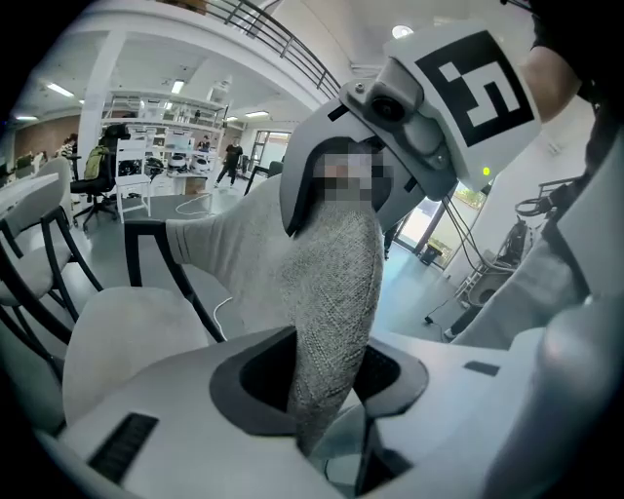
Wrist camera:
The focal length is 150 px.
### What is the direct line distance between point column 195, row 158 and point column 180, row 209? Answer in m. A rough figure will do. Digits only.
1.04

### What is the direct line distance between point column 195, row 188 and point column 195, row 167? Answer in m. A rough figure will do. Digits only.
0.40

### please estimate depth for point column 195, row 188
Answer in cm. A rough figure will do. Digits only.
211

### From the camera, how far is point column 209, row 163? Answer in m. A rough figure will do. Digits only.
2.04

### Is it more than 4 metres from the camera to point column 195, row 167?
No

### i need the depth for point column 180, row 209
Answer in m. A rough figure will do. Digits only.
1.58

